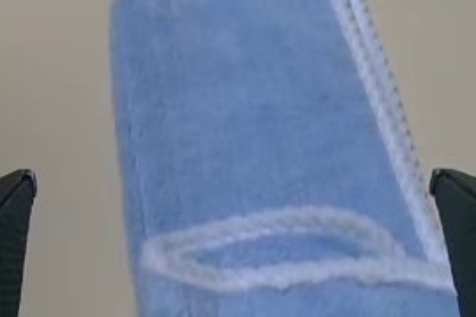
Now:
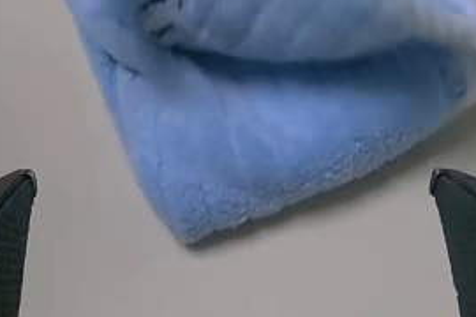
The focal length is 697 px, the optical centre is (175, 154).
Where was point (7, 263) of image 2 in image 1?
on the gripper
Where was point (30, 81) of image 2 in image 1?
[50, 147]
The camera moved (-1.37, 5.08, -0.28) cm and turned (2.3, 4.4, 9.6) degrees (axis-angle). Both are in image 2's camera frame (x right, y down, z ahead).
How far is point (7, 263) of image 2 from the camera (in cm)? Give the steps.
Match in image 1: it moves with the camera, so can't triangulate
Depth ~ 11.4 cm
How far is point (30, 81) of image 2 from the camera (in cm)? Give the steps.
Match in image 1: (50, 147)
Lens distortion: small
Corrected for the turn = (50, 147) rotated by (-2.3, -4.4, -9.6) degrees = (-3, 201)
Shift in y = 201 - 81 = 120 px
Pixels from centre = 201 - 154 = 47 px
Depth = (focal length * move down - pixels from centre * move ahead) / shift = (697 * 5.08 - 47 * (-0.28)) / 120 = (3540.76 - (-13.16)) / 120 = 3553.92 / 120 = 29.6 cm
